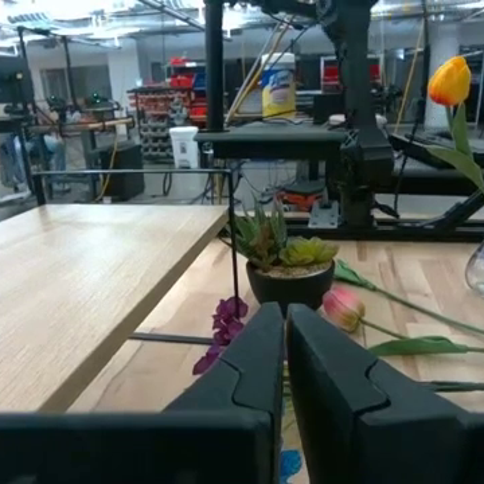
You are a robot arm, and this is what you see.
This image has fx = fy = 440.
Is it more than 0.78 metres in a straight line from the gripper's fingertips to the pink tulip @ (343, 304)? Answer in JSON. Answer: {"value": false}
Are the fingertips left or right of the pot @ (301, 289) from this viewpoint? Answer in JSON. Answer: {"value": "left"}
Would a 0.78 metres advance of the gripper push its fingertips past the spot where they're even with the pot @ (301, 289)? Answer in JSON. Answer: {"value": true}
